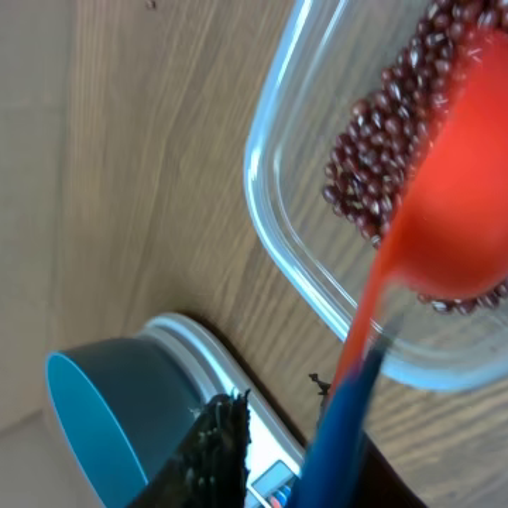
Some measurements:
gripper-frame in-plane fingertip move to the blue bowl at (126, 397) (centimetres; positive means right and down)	[-10.4, 13.5]
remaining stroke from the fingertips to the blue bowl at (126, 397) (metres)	0.155
